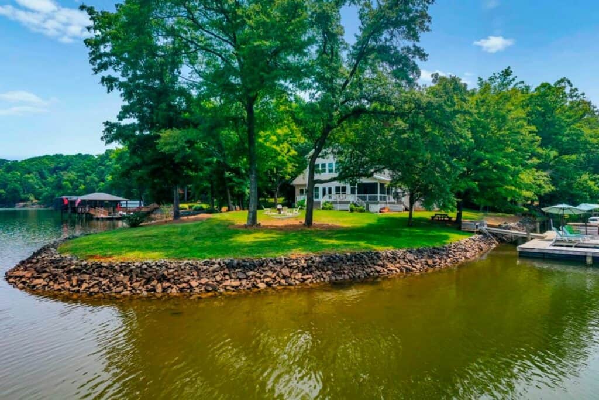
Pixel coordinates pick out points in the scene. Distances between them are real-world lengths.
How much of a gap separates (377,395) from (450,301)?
6.52m

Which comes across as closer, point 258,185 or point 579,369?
point 579,369

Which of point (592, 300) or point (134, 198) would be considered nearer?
point (592, 300)

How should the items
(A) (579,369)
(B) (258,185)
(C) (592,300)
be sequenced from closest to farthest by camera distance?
(A) (579,369), (C) (592,300), (B) (258,185)

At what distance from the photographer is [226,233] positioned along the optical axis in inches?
723

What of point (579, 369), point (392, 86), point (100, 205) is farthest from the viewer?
point (100, 205)

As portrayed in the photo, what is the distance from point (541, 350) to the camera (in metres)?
7.30

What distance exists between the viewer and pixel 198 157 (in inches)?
996

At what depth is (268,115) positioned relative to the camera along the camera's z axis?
2170cm

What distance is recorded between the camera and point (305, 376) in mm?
6145

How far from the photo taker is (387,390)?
566 centimetres

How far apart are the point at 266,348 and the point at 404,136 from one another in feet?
45.0

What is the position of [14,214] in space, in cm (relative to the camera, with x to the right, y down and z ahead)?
(-5737, 282, 6353)

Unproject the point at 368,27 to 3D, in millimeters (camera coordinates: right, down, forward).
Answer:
(4102, -10176, 18688)

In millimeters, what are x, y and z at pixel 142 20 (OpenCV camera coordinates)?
(-8773, -9998, 17641)

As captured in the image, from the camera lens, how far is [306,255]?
46.6ft

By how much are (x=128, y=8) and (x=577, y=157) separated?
4568 cm

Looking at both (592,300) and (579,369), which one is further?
(592,300)

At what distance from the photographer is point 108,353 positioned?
7.03m

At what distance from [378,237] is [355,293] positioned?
26.6ft

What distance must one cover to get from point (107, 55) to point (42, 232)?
17.5 m

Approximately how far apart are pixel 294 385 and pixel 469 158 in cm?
2511

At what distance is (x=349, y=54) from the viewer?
2022cm
